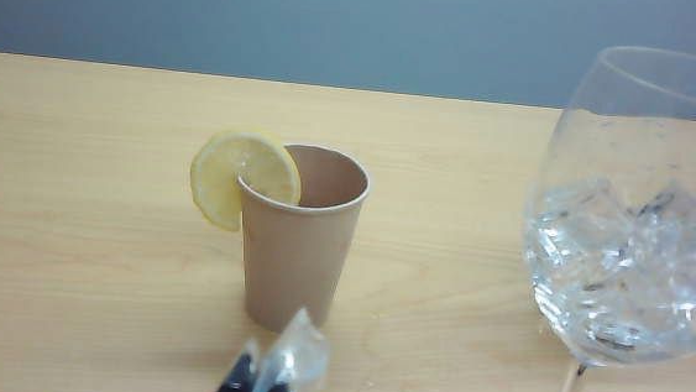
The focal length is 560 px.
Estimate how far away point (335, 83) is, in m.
0.747
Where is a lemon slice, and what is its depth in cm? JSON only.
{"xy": [242, 171], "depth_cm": 30.2}
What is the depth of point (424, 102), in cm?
72.2
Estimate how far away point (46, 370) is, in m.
0.288
